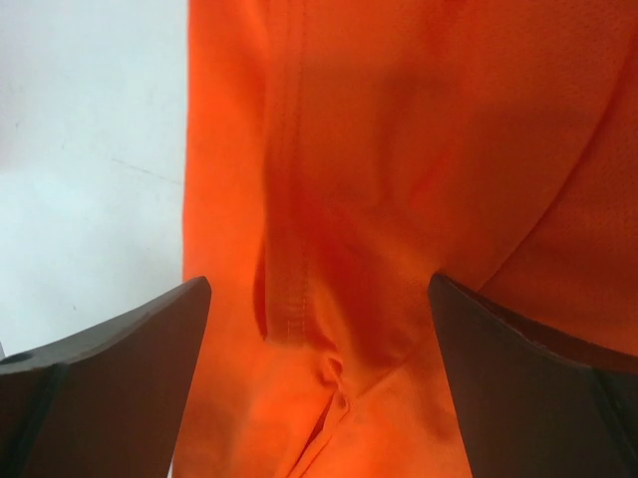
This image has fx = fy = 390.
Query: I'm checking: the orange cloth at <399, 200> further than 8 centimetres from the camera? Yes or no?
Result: yes
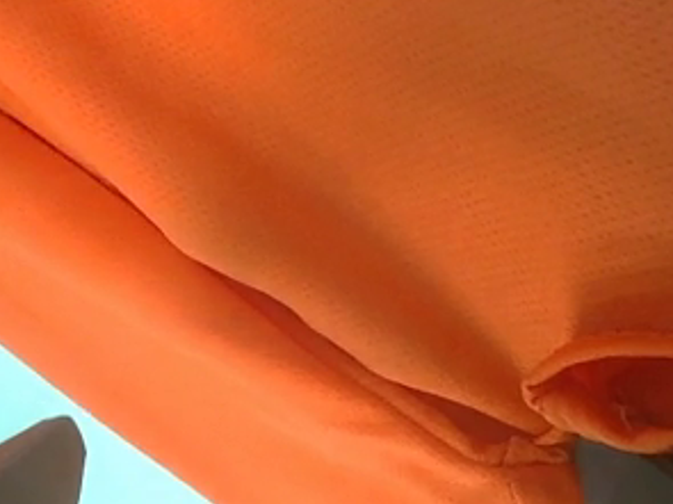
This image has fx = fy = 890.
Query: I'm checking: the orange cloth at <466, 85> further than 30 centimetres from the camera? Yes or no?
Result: no
